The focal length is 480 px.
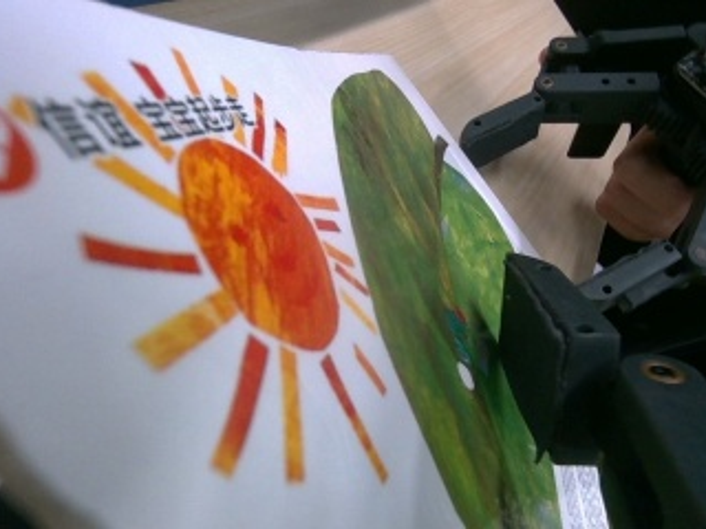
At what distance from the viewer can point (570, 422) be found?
7.2cm

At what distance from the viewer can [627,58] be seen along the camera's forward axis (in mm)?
196

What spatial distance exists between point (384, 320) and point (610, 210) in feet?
0.60

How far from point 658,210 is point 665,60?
0.205ft

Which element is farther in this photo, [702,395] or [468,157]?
[468,157]

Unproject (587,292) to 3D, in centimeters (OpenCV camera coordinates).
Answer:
(7.6, 0.9, 14.9)

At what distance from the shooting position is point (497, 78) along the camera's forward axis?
27.3 centimetres

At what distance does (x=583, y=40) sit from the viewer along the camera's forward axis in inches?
8.18

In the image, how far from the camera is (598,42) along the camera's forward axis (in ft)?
0.66

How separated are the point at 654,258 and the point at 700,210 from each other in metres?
0.03

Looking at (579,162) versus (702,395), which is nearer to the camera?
(702,395)

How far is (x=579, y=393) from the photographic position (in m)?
0.07

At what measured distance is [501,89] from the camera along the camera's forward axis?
0.885 ft

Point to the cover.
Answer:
[252,241]

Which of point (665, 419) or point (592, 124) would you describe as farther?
point (592, 124)

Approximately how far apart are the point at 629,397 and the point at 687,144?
0.533 ft

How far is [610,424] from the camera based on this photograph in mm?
65

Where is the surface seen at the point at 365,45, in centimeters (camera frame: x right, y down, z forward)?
(0.5, -9.1, 19.7)
